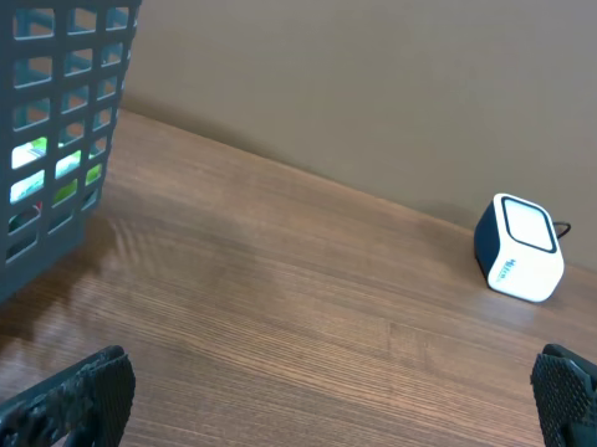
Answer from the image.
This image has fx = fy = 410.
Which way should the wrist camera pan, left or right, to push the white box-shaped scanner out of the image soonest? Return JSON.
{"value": "left"}
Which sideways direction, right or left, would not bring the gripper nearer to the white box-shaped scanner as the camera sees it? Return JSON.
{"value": "left"}
